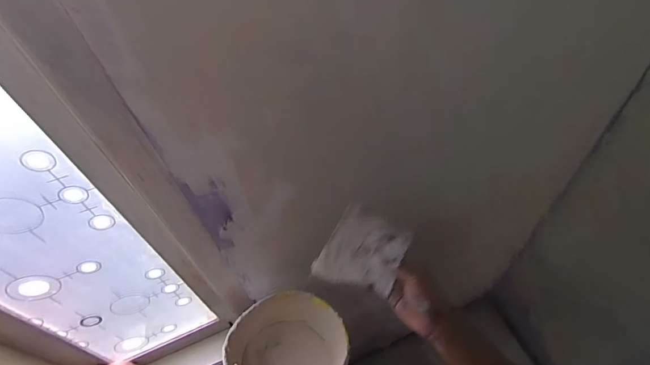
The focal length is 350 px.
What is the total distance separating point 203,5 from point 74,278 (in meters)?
0.517

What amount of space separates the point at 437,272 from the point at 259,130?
49.66 inches

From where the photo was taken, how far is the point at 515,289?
4.184ft

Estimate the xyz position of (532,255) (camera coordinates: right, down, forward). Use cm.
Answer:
(71.4, 25.0, 119.0)

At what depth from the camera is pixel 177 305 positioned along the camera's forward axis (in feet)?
2.652

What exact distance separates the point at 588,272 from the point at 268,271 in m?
0.941

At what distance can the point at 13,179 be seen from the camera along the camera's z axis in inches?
18.29

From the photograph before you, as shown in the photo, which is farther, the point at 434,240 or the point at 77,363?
the point at 434,240

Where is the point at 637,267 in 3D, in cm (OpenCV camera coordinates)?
(75.0, 20.5, 82.7)

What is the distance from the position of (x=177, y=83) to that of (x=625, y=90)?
0.861m

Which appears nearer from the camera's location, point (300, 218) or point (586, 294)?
point (300, 218)

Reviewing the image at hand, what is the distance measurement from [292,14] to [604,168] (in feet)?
2.758

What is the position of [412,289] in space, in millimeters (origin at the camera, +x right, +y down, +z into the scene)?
(112, 137, 443)

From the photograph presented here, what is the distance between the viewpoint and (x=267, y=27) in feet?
1.559

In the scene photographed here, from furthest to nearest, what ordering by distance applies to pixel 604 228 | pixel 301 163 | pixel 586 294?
pixel 586 294
pixel 604 228
pixel 301 163

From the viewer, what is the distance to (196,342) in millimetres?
956

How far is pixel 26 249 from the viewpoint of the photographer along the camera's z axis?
0.544 m

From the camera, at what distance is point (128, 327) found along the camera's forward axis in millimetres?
790

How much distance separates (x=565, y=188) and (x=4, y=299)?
129.5 centimetres

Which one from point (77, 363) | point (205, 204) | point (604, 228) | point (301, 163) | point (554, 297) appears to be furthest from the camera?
point (554, 297)

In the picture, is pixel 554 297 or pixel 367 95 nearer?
pixel 367 95

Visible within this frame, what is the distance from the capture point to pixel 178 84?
1.467 ft

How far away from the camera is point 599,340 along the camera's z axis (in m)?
0.991
